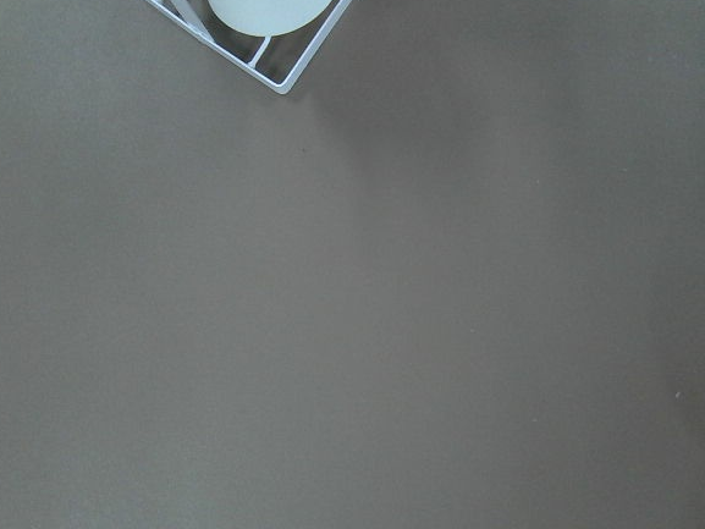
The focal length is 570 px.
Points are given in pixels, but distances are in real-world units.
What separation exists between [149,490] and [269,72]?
288 mm

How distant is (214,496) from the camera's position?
36.7cm

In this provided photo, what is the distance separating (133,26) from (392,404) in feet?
1.018

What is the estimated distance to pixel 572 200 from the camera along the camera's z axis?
36.6cm

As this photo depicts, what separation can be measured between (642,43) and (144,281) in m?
0.361

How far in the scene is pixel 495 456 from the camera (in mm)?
358

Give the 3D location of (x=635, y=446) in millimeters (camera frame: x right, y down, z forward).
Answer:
(178, 114, 353)

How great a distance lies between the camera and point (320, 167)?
0.378m

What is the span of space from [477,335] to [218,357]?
170 millimetres

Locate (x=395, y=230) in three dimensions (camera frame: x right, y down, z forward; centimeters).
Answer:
(2.8, -2.2, 37.2)

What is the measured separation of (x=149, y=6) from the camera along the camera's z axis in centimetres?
39.4

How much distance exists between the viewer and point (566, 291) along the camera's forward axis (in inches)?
14.26

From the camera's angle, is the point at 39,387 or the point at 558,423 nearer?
the point at 558,423

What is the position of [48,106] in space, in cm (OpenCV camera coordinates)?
(-20.9, -10.8, 39.3)

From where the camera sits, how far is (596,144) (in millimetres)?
368

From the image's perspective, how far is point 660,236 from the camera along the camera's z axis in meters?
0.361

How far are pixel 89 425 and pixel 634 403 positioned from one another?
0.353m

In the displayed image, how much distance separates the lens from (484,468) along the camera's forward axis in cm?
35.8

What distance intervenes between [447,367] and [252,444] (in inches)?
5.38
